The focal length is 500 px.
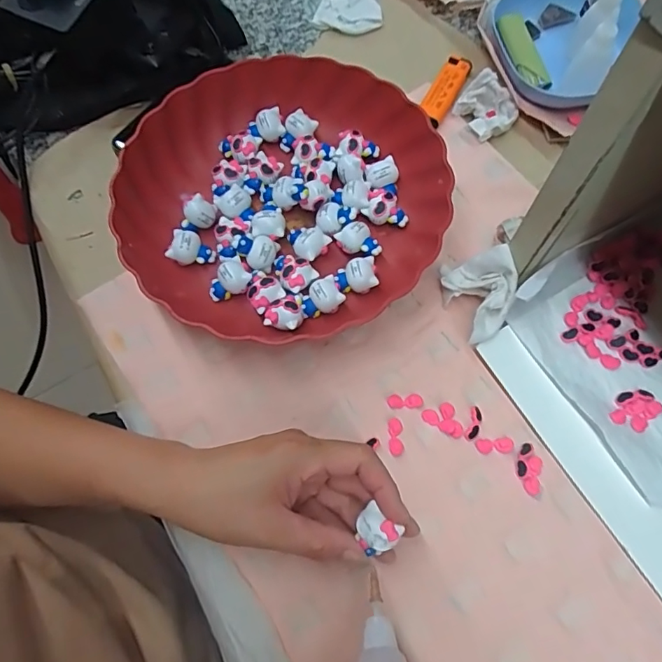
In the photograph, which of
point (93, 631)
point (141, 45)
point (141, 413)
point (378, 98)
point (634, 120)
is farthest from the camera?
point (141, 45)

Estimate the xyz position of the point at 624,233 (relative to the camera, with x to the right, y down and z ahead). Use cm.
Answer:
(21.8, -7.3, 37.3)

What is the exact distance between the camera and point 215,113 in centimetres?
42.0

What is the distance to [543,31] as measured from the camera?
48.6 centimetres

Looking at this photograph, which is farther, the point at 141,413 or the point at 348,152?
the point at 348,152

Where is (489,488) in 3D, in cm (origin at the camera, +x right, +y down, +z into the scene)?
(10.5, 10.4, 33.4)

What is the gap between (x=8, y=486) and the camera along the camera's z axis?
0.306 metres

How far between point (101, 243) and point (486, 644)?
1.309 feet

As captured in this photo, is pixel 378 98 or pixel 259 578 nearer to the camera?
pixel 259 578

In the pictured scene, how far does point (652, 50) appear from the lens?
0.631ft

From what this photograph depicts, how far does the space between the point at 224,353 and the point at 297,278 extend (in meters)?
0.078

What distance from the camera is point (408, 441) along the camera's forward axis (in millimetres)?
344

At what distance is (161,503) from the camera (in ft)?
0.931

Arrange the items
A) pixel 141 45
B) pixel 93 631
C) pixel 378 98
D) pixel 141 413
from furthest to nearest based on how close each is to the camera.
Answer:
pixel 141 45, pixel 378 98, pixel 141 413, pixel 93 631

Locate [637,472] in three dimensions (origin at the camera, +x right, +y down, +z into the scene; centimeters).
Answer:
(19.3, 9.0, 31.7)

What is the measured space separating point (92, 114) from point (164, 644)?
1.436 ft

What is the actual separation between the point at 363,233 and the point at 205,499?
220 mm

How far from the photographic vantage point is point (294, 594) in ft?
1.023

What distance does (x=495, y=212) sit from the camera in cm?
40.1

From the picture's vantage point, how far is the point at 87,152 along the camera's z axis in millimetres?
450

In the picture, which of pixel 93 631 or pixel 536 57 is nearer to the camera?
pixel 93 631

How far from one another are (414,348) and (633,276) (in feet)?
0.540

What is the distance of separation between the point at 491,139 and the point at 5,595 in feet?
1.536
